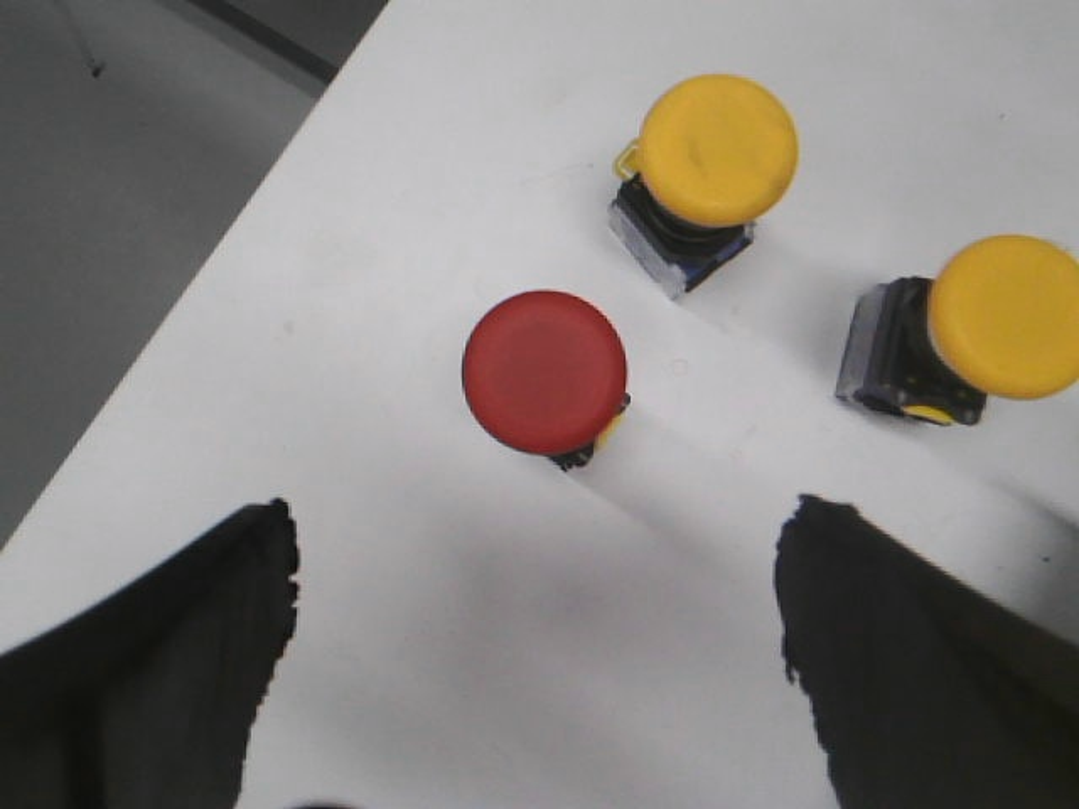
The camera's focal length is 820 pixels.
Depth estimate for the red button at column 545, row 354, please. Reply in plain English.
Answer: From the viewpoint of this photo, the red button at column 545, row 354 is 189 millimetres away.
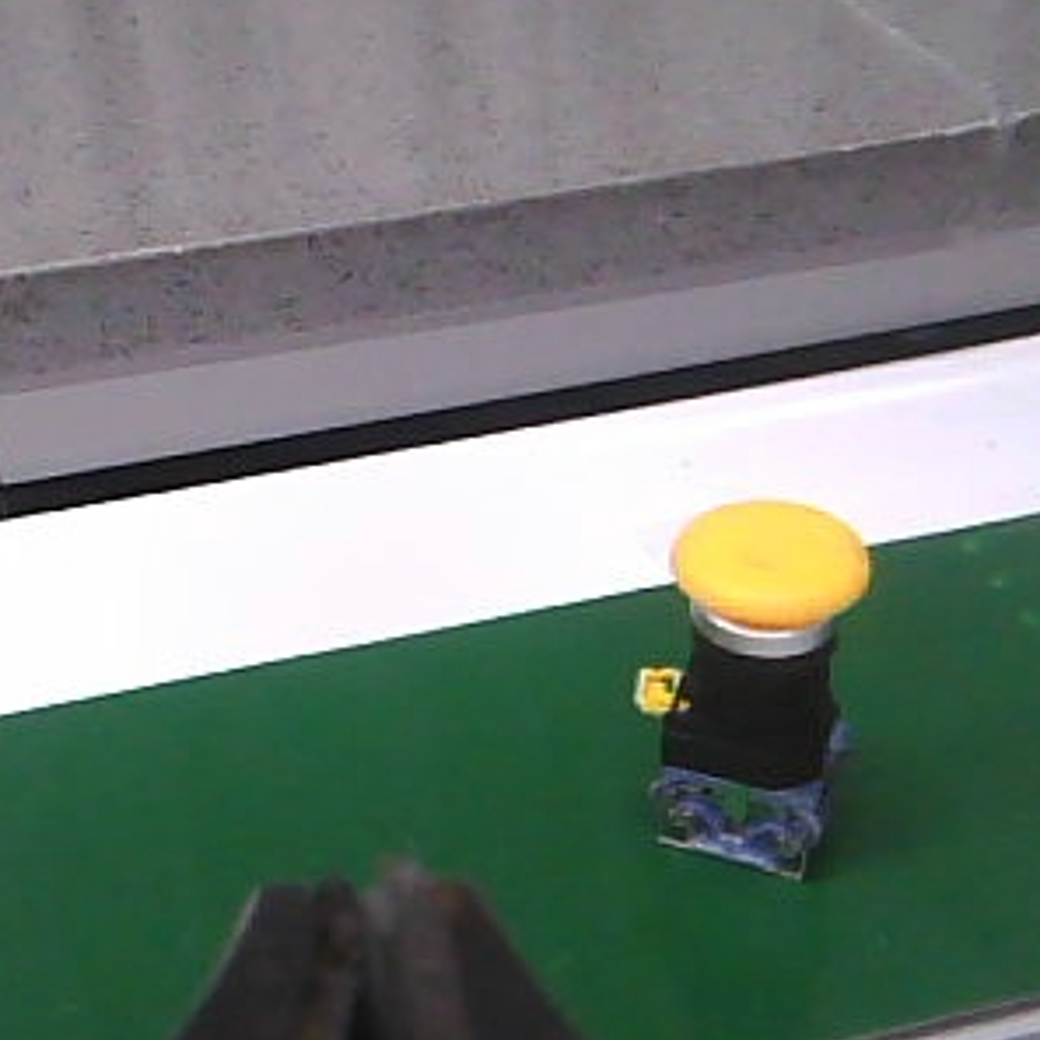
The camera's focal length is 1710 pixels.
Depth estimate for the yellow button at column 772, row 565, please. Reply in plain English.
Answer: From the viewpoint of this photo, the yellow button at column 772, row 565 is 324 millimetres away.
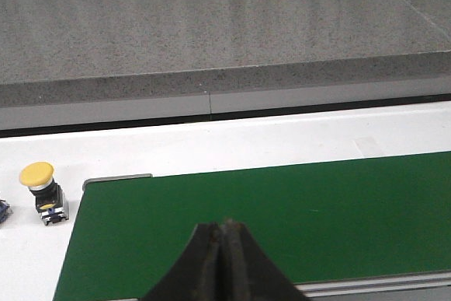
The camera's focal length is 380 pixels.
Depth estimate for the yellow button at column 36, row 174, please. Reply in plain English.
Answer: From the viewpoint of this photo, the yellow button at column 36, row 174 is 442 millimetres away.
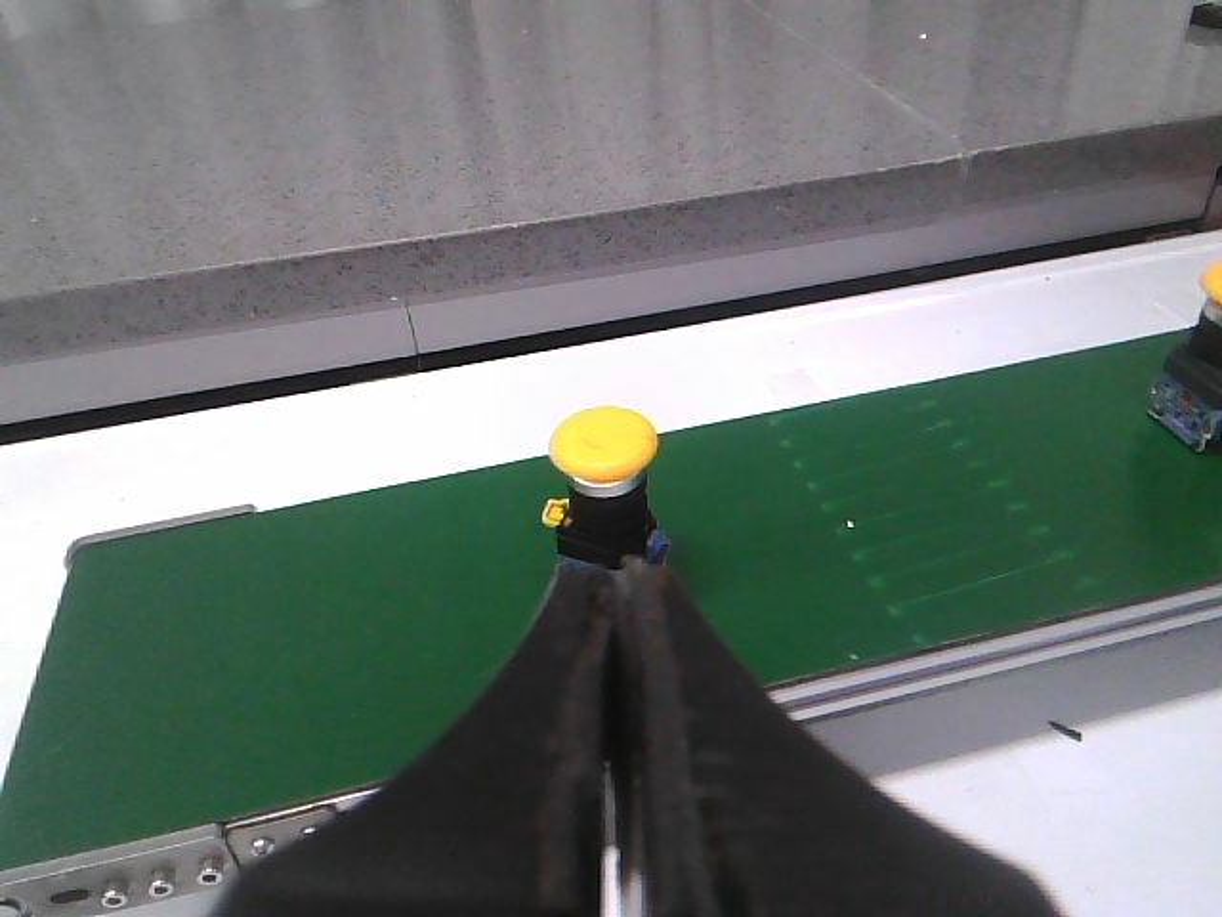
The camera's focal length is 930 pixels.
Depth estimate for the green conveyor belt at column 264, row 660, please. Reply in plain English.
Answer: From the viewpoint of this photo, the green conveyor belt at column 264, row 660 is 350 millimetres away.
